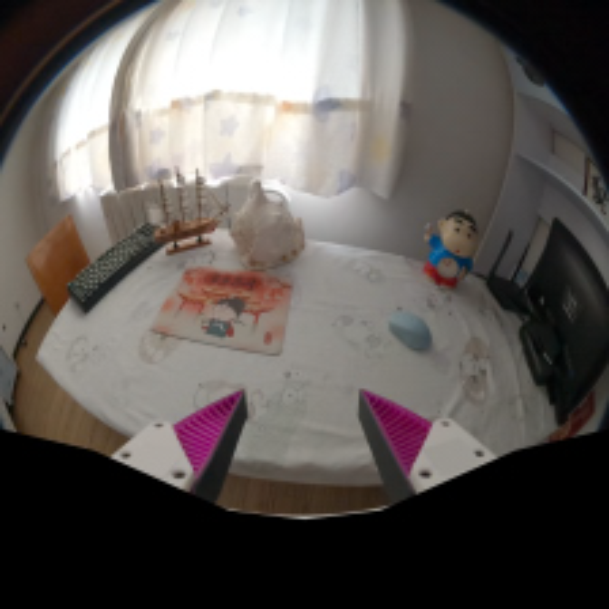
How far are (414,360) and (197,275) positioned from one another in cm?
50.0

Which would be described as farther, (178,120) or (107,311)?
(178,120)

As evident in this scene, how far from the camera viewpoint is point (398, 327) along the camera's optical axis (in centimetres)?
44.3

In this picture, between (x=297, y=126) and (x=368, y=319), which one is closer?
(x=368, y=319)

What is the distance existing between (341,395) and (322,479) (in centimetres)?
14.0

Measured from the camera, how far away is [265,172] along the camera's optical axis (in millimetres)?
710

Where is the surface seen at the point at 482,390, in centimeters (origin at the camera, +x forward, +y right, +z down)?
(36.5, 37.1, 18.1)

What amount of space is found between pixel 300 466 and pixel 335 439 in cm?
6.5

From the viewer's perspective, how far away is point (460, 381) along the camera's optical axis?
15.01 inches

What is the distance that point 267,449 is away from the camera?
0.279 m

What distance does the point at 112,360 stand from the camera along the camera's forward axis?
12.58 inches

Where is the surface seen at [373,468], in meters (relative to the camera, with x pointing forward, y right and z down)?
(0.270, 0.099, 0.238)

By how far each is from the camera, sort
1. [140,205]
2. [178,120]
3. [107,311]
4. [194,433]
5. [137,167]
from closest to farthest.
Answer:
1. [194,433]
2. [107,311]
3. [178,120]
4. [137,167]
5. [140,205]

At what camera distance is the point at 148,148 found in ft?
2.066

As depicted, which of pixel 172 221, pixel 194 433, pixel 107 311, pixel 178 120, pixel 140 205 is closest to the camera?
pixel 194 433

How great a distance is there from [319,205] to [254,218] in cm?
40.4

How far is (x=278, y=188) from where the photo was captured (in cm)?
76.7

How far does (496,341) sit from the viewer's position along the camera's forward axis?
0.464 meters

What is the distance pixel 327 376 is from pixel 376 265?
1.218ft

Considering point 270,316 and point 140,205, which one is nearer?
point 270,316

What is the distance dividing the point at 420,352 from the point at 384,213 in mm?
582

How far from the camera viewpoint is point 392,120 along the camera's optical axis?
1.673 ft

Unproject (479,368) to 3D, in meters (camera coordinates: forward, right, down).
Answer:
(0.405, 0.388, 0.144)
